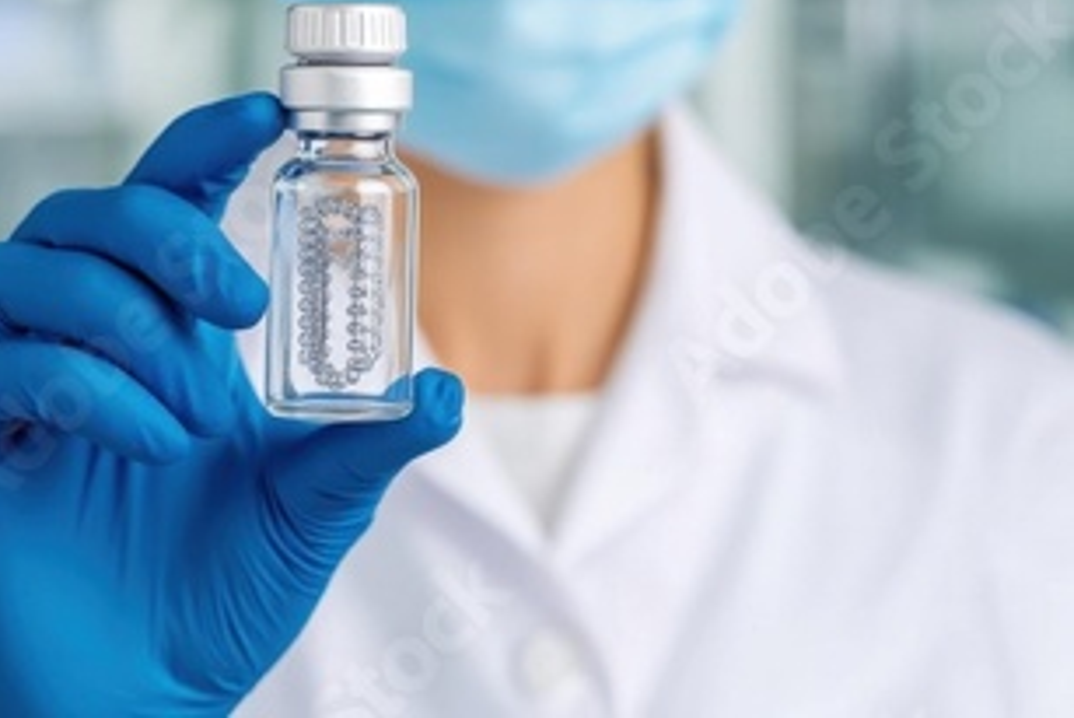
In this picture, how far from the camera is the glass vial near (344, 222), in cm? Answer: 54.0 centimeters
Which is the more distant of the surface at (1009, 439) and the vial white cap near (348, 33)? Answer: The surface at (1009, 439)
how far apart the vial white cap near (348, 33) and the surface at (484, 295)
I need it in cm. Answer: 22.5 centimeters
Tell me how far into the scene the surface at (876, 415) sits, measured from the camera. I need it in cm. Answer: 68.3 centimeters
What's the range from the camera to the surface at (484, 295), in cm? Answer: 69.9 centimeters
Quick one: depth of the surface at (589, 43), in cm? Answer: 70.5 centimeters
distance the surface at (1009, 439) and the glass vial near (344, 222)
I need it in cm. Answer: 22.5 centimeters
